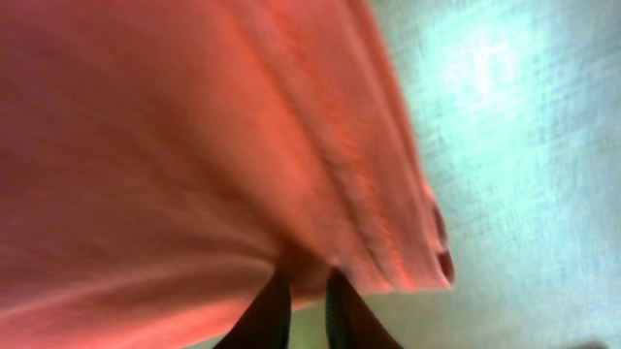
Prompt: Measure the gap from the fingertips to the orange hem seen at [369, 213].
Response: I'd put it at 32 mm.

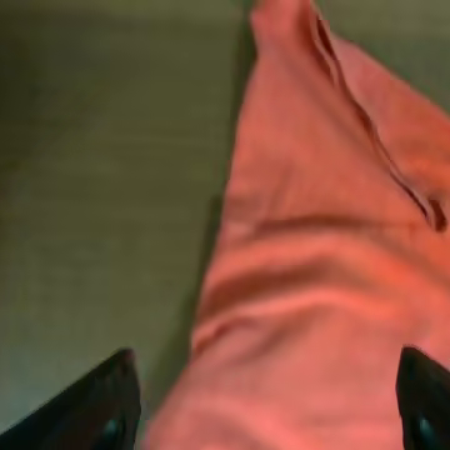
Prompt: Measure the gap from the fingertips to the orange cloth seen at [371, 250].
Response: I'd put it at 166 mm.

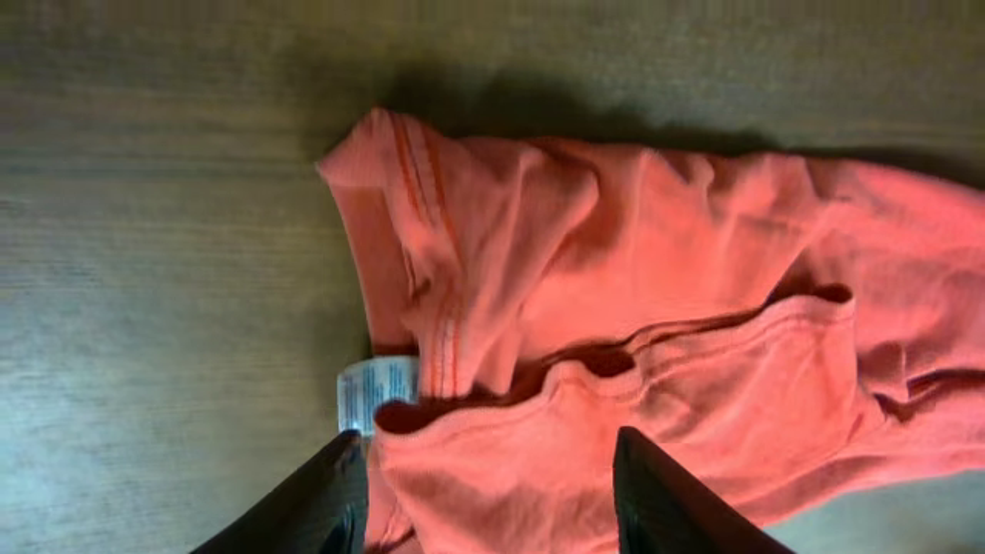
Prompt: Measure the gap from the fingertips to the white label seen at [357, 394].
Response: I'd put it at 80 mm.

